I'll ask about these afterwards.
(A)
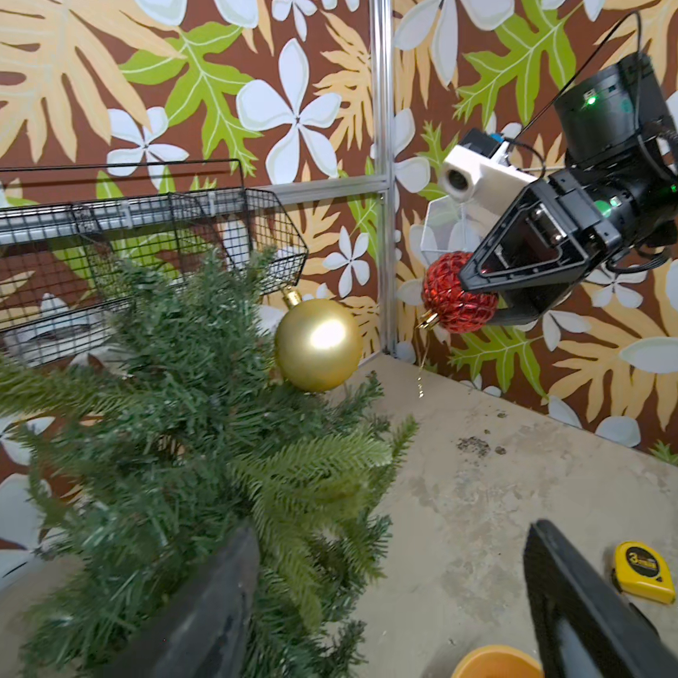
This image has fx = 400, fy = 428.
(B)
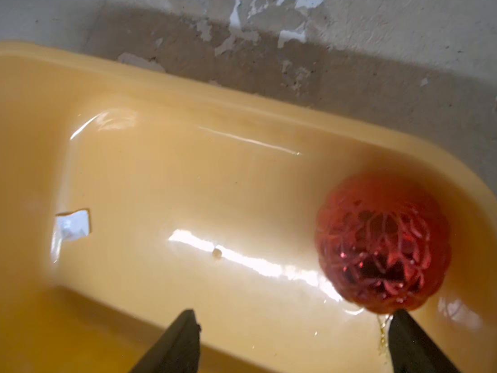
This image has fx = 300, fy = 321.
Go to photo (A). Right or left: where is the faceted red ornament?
right

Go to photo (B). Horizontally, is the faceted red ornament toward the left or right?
right

